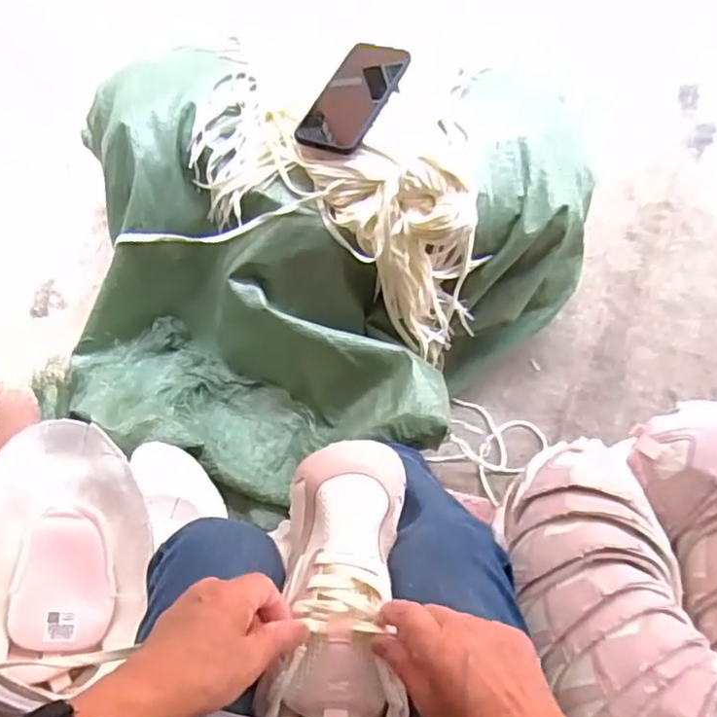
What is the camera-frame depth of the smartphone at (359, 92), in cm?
78.3
